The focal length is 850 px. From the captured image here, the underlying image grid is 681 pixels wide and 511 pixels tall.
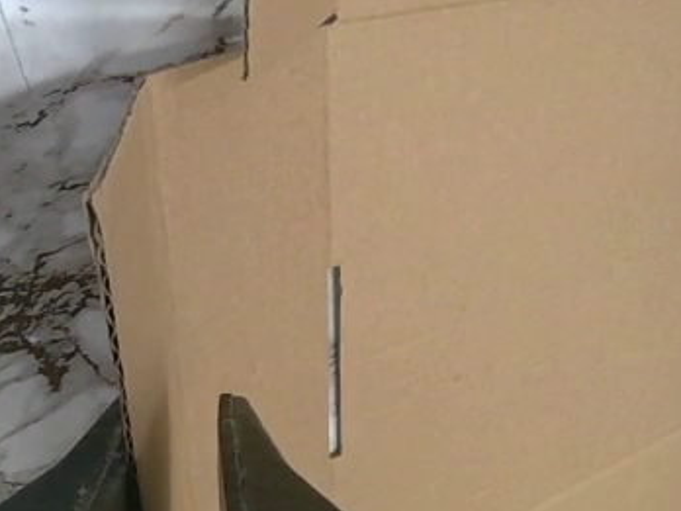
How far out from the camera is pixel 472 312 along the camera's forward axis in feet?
0.87

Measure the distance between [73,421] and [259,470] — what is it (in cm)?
10.3

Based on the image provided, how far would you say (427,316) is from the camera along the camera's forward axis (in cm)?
25.4

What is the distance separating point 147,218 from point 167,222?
16 millimetres

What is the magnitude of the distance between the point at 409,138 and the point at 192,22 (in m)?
0.07

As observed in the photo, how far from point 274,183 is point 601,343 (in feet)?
0.51

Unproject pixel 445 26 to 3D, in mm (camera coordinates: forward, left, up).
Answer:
(227, -26, 58)

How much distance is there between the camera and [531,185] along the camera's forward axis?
26.5 cm

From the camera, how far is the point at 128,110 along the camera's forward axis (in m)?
0.18

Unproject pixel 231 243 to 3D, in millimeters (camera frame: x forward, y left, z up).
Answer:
(201, 26, 3)

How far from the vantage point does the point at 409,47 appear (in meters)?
0.22

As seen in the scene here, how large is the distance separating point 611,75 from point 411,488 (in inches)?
5.53

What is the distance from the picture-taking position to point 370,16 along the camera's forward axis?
8.33 inches

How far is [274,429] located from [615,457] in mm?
166

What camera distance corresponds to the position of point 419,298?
0.25m

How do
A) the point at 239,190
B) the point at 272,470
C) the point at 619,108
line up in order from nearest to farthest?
the point at 272,470, the point at 239,190, the point at 619,108

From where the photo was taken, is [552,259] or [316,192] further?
[552,259]

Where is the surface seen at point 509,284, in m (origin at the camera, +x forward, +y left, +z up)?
(0.272, -0.051, -0.010)

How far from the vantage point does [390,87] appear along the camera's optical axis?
0.22 meters

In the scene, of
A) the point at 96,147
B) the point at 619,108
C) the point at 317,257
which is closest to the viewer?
the point at 96,147

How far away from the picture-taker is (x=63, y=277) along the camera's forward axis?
0.593 feet

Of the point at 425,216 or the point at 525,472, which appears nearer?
the point at 425,216

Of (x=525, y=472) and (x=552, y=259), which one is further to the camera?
(x=525, y=472)
